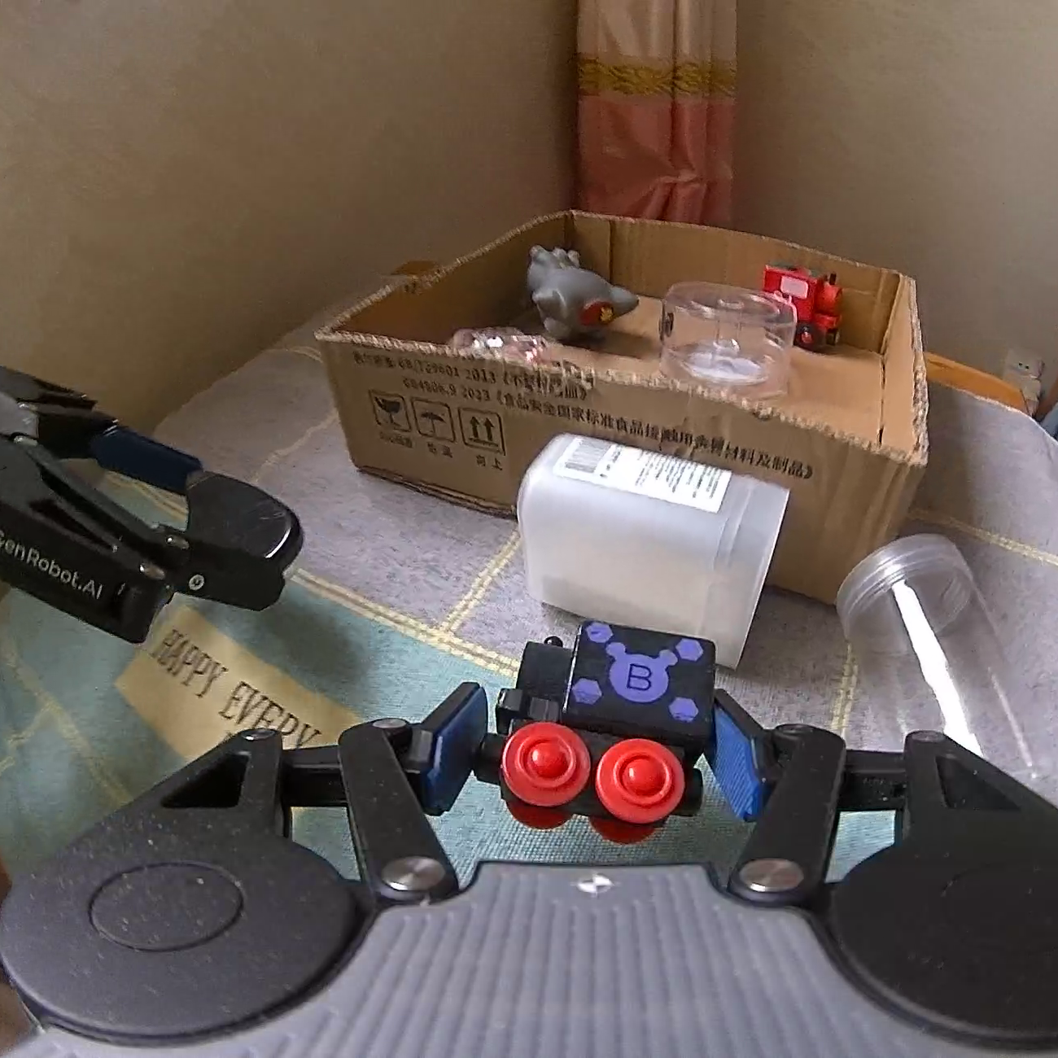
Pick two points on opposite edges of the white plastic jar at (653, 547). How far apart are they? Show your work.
Physical size ≈ 8.2 cm
Opposite edges: (516, 508), (765, 579)
Size in pixels = √((765 − 516)² + (579 − 508)²) = 259 px
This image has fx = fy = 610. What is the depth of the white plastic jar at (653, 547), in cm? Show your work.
Distance = focal length × physical size ÷ size in pixels = 610 × 8.2 ÷ 259 = 19.3 cm
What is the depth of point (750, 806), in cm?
9.2
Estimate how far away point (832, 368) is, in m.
0.35
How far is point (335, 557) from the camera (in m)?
0.25
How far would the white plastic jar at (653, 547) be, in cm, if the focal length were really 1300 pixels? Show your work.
Distance = focal length × physical size ÷ size in pixels = 1300 × 8.2 ÷ 259 = 41.2 cm
